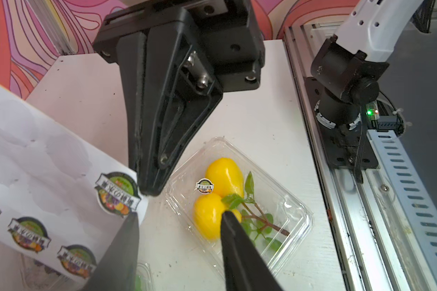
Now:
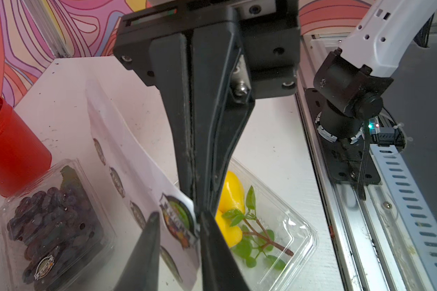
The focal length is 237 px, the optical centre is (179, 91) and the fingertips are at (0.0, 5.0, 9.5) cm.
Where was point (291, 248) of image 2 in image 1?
[287, 228]
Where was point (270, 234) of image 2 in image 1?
[270, 218]
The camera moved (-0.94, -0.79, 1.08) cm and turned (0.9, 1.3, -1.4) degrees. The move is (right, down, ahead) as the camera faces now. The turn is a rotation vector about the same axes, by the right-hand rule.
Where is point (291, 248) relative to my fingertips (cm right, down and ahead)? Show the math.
Same point in image 1: (287, 228)
Lens distortion: small, but non-square pixels can throw off triangulation
Depth ≈ 28.1 cm
Right of the camera ≈ 13.2 cm
Down from the camera ≈ 17.5 cm
Offset = (right, down, depth) − fingertips = (13.2, 17.5, 28.1) − (0.0, 5.0, 9.5) = (13.2, 12.5, 18.6) cm
Is that point where the fingertips would close? no
